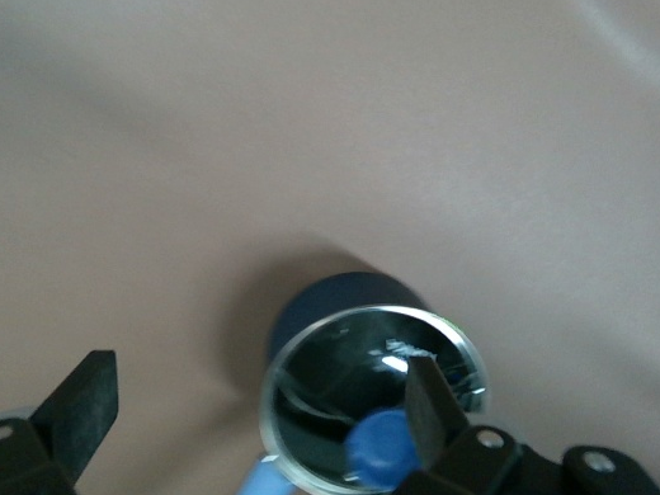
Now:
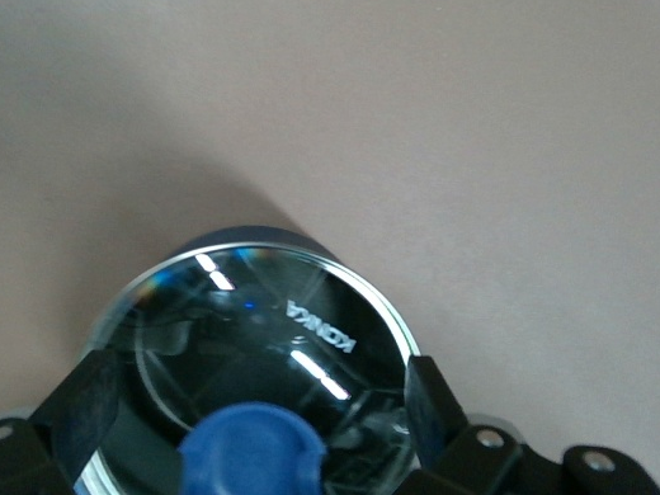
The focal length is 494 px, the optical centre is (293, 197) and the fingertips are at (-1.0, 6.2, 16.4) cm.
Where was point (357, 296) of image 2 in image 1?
[429, 327]
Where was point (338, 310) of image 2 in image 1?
[420, 337]
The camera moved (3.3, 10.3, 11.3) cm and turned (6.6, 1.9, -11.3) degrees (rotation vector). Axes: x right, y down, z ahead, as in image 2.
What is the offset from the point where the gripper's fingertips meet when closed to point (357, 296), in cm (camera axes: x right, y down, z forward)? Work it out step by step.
In image 1: (429, 327)
Lens distortion: small
Corrected for the turn = (429, 327) rotated by (-6.6, -1.9, 11.3) degrees = (382, 412)
Parallax in y = 412 - 296 = 116 px
Pixels from centre = 412 - 197 = 215 px
Depth = (focal length * move down - pixels from centre * move ahead) / parallax = (494 * 10.3 - 215 * 11.3) / 116 = (5088.2 - 2429.5) / 116 = 2658.7 / 116 = 22.9 cm
Right of the camera = (x - centre x) * depth / focal length = (357 - 293) * 22.9 / 494 = 3.0 cm
Down from the camera = (y - centre y) * depth / focal length = (296 - 197) * 22.9 / 494 = 4.6 cm
From the fingertips = (right, down, depth) - fingertips = (3.0, 4.6, 22.9) - (-1.0, 6.2, 16.4) = (4.0, -1.6, 6.5) cm
Would closing now pinch that exact spot? no
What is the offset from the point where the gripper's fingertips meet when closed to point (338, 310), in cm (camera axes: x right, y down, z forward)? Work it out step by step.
In image 1: (420, 337)
Lens distortion: small
Corrected for the turn = (420, 337) rotated by (-6.6, -1.9, 11.3) degrees = (371, 421)
Parallax in y = 421 - 310 = 111 px
Pixels from centre = 421 - 197 = 224 px
Depth = (focal length * move down - pixels from centre * move ahead) / parallax = (494 * 10.3 - 224 * 11.3) / 111 = (5088.2 - 2531.2) / 111 = 2557 / 111 = 23.0 cm
Right of the camera = (x - centre x) * depth / focal length = (338 - 293) * 23.0 / 494 = 2.1 cm
Down from the camera = (y - centre y) * depth / focal length = (310 - 197) * 23.0 / 494 = 5.3 cm
From the fingertips = (right, down, depth) - fingertips = (2.1, 5.3, 23.0) - (-1.0, 6.2, 16.4) = (3.1, -0.9, 6.6) cm
Would closing now pinch that exact spot? no
